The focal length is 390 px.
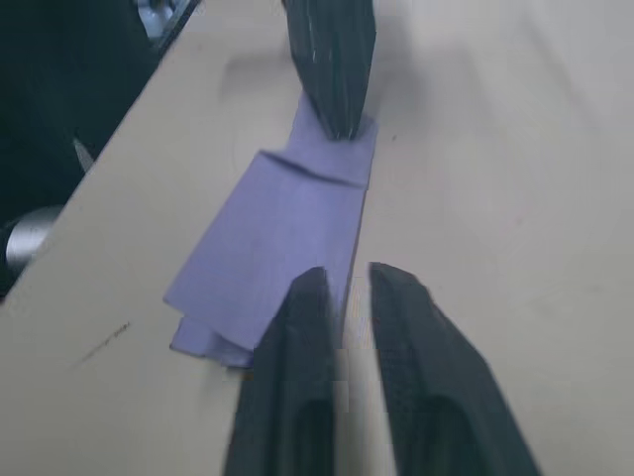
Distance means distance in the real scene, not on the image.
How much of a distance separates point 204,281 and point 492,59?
16.0 centimetres

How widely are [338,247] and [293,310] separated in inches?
1.70

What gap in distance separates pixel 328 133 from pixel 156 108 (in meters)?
0.082

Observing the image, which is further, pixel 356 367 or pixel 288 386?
pixel 356 367

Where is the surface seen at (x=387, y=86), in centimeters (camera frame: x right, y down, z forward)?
(3.1, -6.5, 16.9)

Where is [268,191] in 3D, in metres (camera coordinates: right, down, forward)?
(-0.017, -0.015, 0.135)

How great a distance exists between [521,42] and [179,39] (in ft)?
0.570

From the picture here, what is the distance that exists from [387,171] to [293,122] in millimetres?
44

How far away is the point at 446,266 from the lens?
0.118 m

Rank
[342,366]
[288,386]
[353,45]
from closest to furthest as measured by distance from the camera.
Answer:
[288,386] < [342,366] < [353,45]

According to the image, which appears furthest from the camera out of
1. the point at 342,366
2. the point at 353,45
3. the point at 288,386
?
the point at 353,45

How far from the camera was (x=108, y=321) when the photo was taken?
11.3 cm

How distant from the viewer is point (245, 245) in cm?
12.2

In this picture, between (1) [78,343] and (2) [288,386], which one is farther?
(1) [78,343]

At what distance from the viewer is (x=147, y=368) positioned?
4.13 inches

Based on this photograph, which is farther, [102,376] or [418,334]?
[102,376]

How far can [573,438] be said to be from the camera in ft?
0.280

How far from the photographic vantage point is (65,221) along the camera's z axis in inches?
5.30

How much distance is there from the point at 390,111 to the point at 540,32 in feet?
0.309

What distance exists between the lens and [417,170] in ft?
0.463

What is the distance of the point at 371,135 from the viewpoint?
0.150m

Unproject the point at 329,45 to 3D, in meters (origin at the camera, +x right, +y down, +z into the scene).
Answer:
(0.004, -0.065, 0.132)

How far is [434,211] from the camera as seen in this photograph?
0.429 feet
